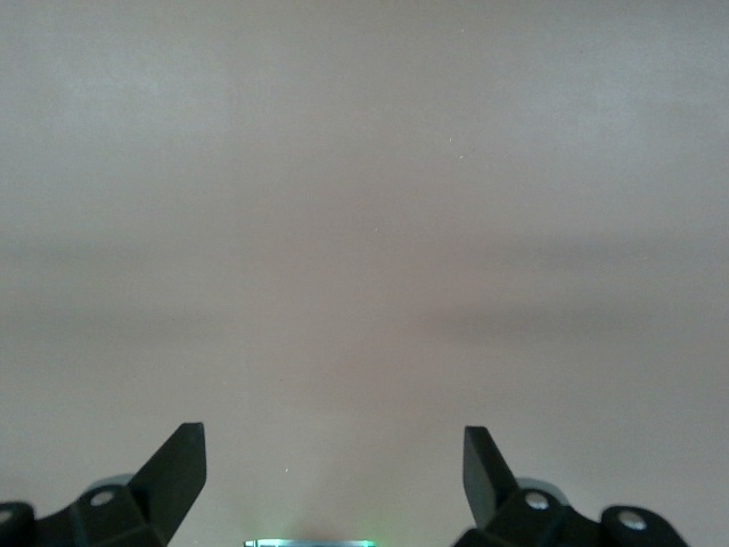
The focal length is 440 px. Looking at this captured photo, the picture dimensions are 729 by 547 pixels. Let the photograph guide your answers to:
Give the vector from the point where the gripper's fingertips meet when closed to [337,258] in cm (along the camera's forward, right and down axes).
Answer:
(37.0, -2.5, -8.0)

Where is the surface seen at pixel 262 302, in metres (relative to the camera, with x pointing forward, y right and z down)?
(0.548, -0.130, 0.034)

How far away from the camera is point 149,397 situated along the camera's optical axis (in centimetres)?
58.3

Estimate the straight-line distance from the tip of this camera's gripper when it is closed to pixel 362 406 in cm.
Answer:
43.9

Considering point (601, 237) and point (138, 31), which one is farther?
point (601, 237)

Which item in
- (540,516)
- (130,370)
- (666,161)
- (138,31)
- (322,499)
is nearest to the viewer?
(540,516)

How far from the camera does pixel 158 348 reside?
56.4cm

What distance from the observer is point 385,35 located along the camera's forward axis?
46.8cm

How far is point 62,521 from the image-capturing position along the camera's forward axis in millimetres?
103

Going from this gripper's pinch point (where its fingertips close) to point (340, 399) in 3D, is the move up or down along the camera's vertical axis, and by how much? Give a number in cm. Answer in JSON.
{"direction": "down", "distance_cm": 10.5}

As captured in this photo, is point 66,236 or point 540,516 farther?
point 66,236

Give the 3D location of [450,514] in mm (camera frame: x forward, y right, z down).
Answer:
(636, 121, 348)

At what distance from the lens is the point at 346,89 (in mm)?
483

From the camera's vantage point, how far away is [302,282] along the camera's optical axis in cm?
54.2

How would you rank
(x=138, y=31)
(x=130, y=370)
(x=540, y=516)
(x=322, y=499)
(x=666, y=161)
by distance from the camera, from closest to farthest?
(x=540, y=516), (x=138, y=31), (x=666, y=161), (x=130, y=370), (x=322, y=499)

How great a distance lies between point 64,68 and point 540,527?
59.8 cm

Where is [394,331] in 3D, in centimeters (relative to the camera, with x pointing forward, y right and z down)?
(55.9, 3.5, 7.1)

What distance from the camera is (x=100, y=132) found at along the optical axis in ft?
1.618

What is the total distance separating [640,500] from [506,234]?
449 millimetres

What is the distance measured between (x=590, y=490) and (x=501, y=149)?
496 millimetres

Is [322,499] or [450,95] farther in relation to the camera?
[322,499]

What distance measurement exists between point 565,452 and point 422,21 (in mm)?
579

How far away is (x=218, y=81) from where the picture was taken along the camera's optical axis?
480 millimetres

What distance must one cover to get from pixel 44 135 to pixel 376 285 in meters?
0.416

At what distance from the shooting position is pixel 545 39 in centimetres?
47.0

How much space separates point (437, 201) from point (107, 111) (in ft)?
1.265

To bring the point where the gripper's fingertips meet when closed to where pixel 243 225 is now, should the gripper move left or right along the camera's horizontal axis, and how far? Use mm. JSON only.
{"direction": "left", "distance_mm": 136}
